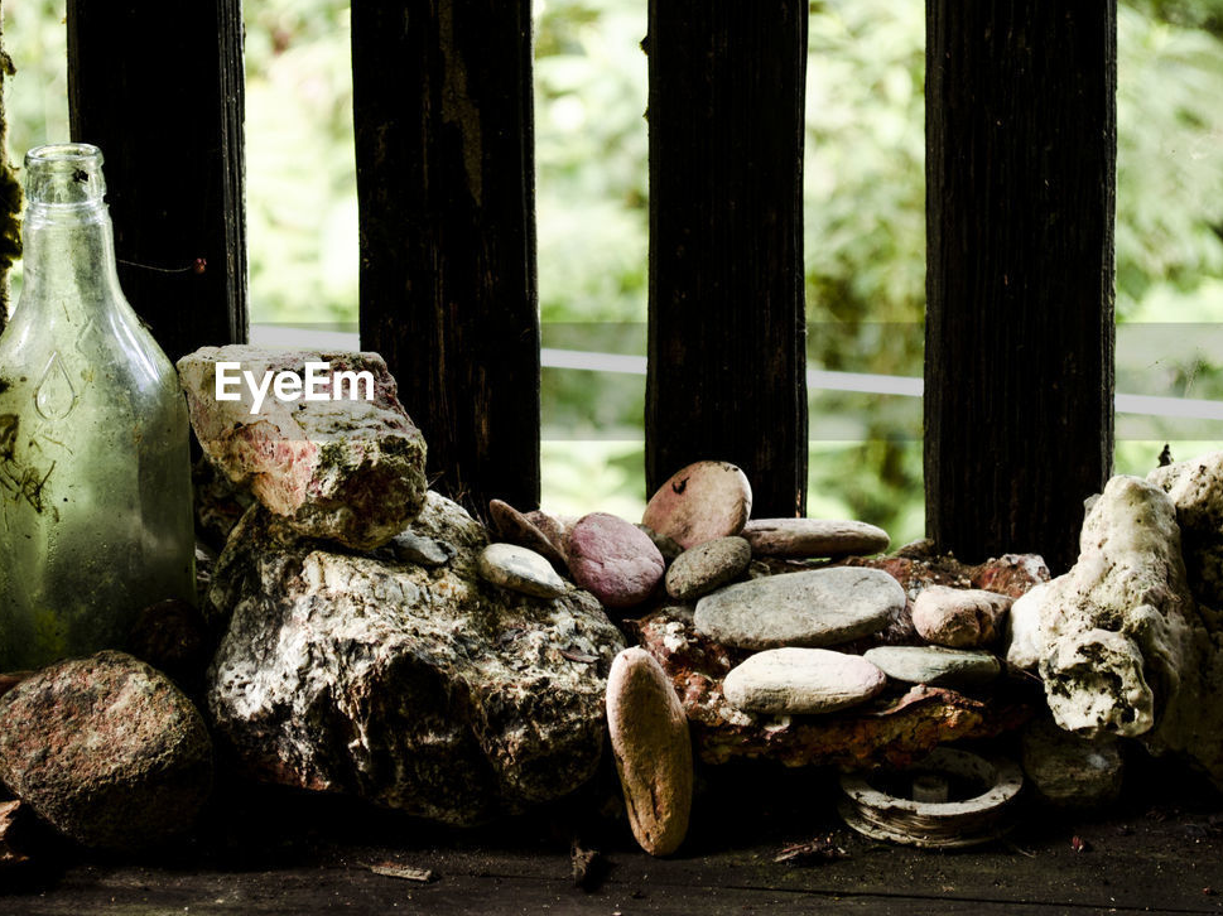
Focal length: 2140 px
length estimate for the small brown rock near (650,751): 77 mm
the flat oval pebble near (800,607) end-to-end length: 83 mm
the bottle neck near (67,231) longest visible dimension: 61 mm
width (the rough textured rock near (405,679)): 143 mm
